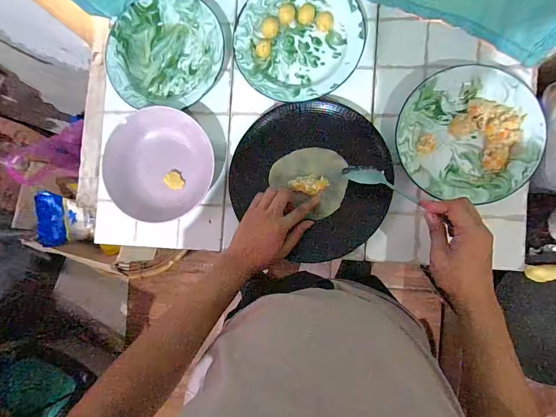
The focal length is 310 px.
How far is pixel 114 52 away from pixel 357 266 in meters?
0.576

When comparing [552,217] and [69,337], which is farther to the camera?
[69,337]

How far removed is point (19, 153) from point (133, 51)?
1.686 feet

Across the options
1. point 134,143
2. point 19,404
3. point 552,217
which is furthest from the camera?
point 19,404

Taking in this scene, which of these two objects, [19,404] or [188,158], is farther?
[19,404]

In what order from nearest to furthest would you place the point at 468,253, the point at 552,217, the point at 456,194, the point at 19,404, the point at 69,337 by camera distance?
the point at 468,253
the point at 456,194
the point at 552,217
the point at 19,404
the point at 69,337

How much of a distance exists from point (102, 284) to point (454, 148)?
1.539m

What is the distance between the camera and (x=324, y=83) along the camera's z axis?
0.543 metres

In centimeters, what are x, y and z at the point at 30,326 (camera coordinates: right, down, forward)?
(-104.2, 50.0, 131.0)

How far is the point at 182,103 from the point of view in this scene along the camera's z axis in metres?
0.563

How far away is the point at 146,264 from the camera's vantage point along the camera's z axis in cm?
104.6

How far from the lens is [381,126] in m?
0.543

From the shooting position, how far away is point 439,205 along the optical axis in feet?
1.366

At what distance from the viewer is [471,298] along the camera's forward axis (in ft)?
1.254

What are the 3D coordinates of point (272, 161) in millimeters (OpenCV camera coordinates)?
(-8, -79, 547)

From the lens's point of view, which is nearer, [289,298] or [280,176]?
[289,298]

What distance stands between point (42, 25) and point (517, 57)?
862 mm

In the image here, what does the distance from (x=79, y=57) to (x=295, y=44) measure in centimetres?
49.7

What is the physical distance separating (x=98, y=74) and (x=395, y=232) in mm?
628

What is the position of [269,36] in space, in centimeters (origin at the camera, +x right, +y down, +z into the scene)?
(-1.5, -30.1, 57.3)

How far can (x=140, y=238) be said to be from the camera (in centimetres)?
58.9

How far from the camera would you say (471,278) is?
15.31 inches

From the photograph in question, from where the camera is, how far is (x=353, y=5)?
0.541 m
